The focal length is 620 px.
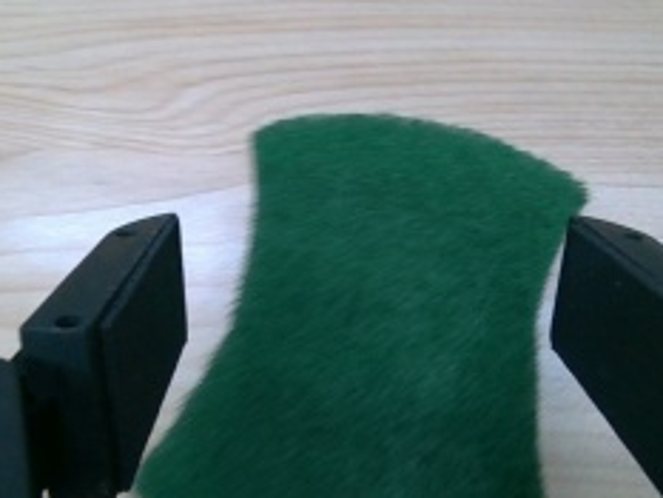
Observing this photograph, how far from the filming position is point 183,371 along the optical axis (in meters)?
0.15

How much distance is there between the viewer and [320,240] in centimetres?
12.9

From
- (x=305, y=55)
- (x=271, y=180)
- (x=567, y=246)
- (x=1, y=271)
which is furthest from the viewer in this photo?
(x=305, y=55)

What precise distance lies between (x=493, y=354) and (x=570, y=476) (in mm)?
39

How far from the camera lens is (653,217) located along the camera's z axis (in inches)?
6.24

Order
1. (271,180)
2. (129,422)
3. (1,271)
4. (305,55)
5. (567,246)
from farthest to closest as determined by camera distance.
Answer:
1. (305,55)
2. (1,271)
3. (271,180)
4. (567,246)
5. (129,422)

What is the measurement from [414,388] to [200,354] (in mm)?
57

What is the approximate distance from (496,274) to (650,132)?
0.261 ft

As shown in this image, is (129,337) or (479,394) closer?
(129,337)

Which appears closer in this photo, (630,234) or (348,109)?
(630,234)

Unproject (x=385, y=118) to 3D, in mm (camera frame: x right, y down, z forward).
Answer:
(12, -30, 143)

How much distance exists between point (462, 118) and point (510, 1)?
0.162 feet

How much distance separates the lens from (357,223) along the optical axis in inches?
5.12

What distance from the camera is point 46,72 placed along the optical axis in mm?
189

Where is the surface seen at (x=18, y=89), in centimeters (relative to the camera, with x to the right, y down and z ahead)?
(-9.6, -4.9, 18.6)

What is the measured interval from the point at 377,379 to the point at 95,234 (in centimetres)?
9.0

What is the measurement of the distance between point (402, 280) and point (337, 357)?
0.067 ft

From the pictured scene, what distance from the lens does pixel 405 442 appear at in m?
0.11

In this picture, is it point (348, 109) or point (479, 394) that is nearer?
point (479, 394)

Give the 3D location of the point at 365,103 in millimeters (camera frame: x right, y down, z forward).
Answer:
(10, -42, 178)

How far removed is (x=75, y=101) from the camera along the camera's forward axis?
183mm

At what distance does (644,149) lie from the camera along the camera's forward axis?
0.17 metres

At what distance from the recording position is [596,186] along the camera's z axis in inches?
6.42
